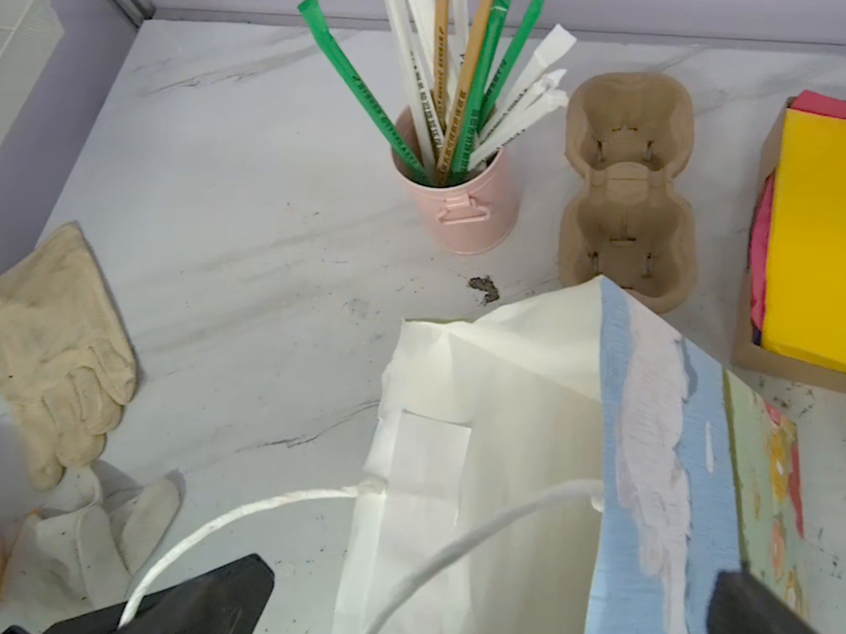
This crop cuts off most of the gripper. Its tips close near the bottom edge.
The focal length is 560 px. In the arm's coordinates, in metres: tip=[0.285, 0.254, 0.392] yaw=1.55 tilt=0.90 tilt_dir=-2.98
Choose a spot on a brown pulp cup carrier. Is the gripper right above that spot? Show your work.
Brown pulp cup carrier: pixel (628, 241)
Spot straight below the gripper: (563, 558)
Offset right in the image ≈ 0.075 m
Offset up in the image ≈ 0.237 m
Image right, in the arm's axes = (cos(yaw), sin(yaw)) = (cos(1.55), sin(1.55)) = (0.021, 1.000)
Image up, in the arm's axes = (-sin(yaw), cos(yaw)) = (-1.000, 0.021)
Move = offset right × image right + offset up × image up = 0.075 × (0.021, 1.000) + 0.237 × (-1.000, 0.021) = (-0.235, 0.080) m
Target = tip + move = (0.285, 0.254) + (-0.235, 0.080) = (0.050, 0.334) m
Length of the move = √((-0.235)² + 0.080²) = 0.248 m
Lined up (within 0.02 m)? 0.248 ≥ 0.02, so no
